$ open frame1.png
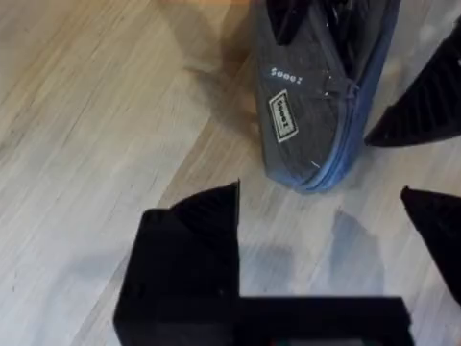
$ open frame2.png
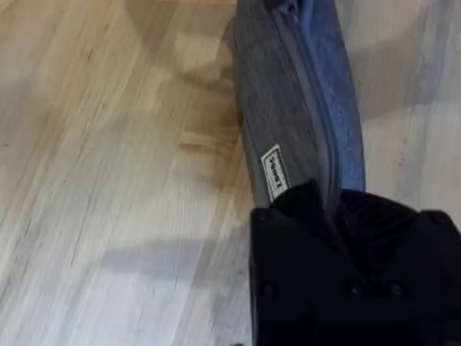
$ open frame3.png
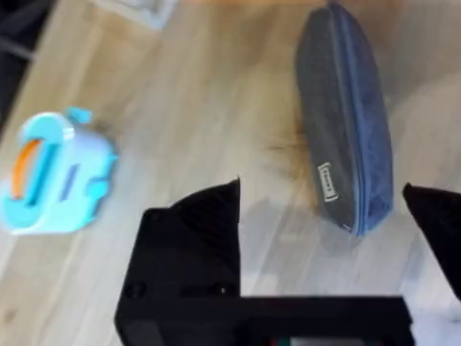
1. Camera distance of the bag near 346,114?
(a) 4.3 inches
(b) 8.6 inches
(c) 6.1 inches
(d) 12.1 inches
(d) 12.1 inches
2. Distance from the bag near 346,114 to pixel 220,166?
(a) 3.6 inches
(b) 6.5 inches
(b) 6.5 inches
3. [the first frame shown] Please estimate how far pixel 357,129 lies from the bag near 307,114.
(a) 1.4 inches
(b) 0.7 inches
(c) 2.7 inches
(a) 1.4 inches
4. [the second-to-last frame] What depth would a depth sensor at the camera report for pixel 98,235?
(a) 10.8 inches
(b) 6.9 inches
(a) 10.8 inches
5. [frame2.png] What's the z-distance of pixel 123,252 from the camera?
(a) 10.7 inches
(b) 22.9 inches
(a) 10.7 inches
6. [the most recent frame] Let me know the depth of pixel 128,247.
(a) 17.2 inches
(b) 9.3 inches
(a) 17.2 inches
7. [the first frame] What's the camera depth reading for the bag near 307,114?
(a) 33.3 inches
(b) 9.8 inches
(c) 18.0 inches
(b) 9.8 inches
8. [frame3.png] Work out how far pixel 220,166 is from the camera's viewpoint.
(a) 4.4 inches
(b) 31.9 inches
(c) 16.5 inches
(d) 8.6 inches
(c) 16.5 inches
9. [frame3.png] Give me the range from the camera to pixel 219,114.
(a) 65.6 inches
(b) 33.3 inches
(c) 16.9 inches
(c) 16.9 inches
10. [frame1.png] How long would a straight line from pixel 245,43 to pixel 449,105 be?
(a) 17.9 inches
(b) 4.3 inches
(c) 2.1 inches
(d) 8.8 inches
(d) 8.8 inches
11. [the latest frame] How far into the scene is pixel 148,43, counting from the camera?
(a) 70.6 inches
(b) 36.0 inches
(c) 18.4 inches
(c) 18.4 inches
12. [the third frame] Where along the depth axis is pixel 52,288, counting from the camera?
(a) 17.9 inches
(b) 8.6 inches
(a) 17.9 inches
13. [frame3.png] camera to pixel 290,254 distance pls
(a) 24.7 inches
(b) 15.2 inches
(b) 15.2 inches
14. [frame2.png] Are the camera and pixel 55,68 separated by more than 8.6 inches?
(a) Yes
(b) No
(a) Yes
